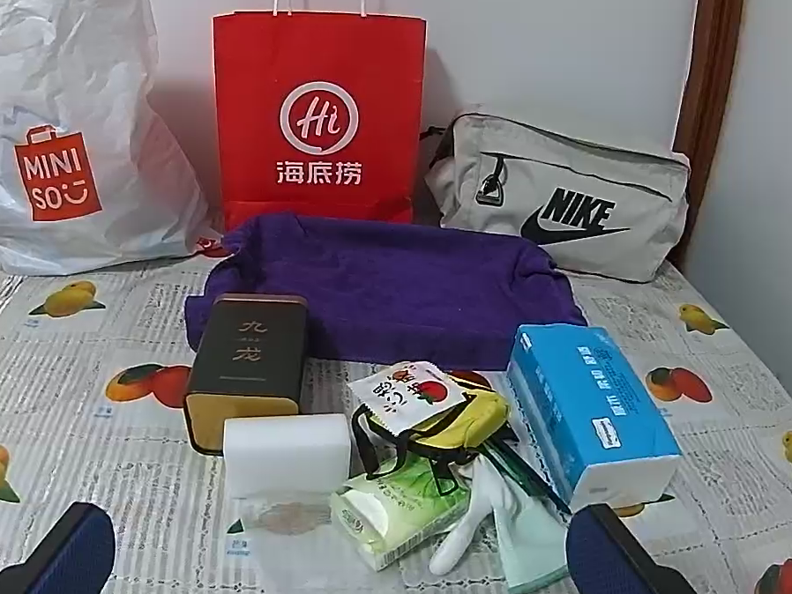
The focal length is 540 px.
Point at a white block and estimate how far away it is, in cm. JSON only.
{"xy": [288, 450], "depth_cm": 33.5}
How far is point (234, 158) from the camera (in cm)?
58.2
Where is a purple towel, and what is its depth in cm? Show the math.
Location: (386, 288)
Edge pixels: (207, 278), (581, 309)
Size in pixels = √((581 − 207)² + (309 − 278)²) = 375 px
True size ≈ 36.4 cm
Depth = focal length × true size / size in pixels = 540 × 36.4 / 375 = 52.4 cm
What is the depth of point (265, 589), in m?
0.30
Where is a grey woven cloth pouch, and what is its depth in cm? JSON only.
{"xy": [564, 199], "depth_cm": 59.3}
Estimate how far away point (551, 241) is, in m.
0.61
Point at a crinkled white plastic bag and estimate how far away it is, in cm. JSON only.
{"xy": [70, 129], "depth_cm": 44.2}
